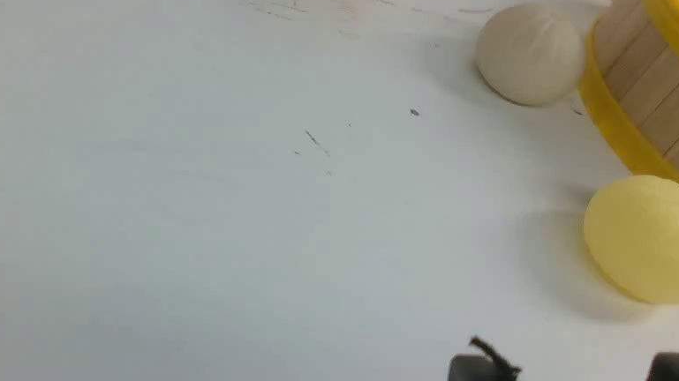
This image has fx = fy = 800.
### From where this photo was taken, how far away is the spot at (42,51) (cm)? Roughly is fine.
28 cm.

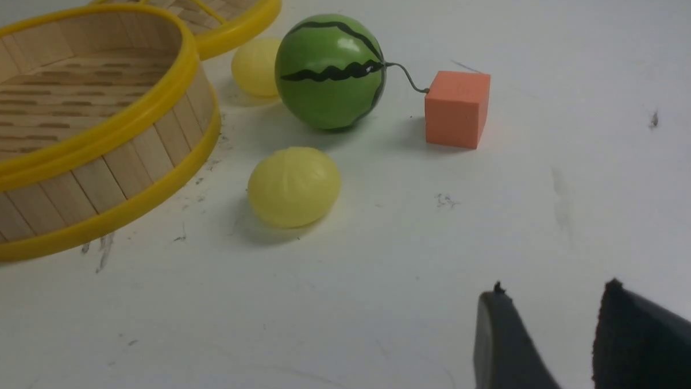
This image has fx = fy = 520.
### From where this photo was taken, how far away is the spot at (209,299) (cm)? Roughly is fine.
29 cm.

